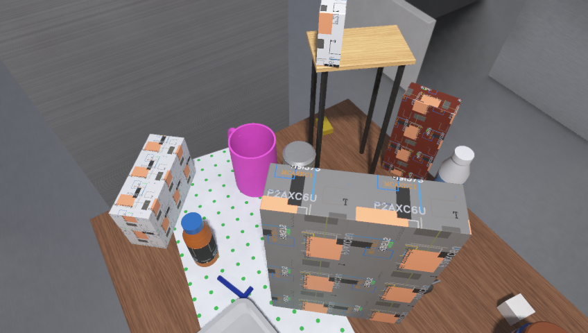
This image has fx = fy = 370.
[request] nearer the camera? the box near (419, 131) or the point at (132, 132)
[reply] the box near (419, 131)
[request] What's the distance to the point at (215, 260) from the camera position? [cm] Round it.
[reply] 62 cm
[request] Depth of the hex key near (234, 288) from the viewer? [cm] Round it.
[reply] 59 cm
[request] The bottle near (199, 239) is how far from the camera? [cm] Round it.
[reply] 55 cm
